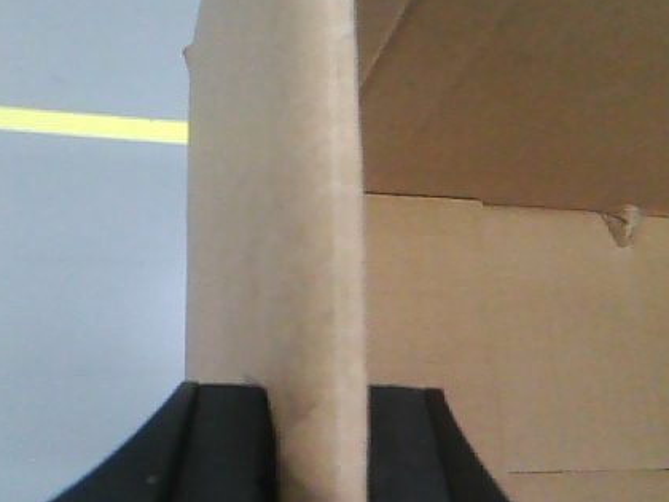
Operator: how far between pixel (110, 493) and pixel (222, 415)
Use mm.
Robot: 24 mm
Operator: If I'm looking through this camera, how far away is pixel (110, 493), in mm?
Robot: 75 mm
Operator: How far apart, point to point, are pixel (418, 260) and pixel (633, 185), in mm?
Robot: 104 mm
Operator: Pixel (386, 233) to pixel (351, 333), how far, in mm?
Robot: 292 mm
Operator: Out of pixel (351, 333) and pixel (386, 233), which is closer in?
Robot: pixel (351, 333)
